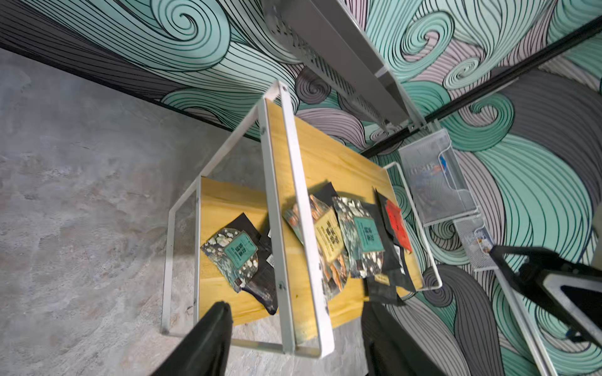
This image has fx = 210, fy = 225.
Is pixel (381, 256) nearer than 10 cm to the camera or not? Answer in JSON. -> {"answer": false}
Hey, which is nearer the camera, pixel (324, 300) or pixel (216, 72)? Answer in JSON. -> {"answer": "pixel (324, 300)"}
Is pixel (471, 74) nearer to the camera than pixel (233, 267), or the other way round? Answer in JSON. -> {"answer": "pixel (233, 267)"}
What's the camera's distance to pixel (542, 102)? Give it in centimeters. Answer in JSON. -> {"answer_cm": 60.4}
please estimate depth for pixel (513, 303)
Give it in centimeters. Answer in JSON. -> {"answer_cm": 58.1}
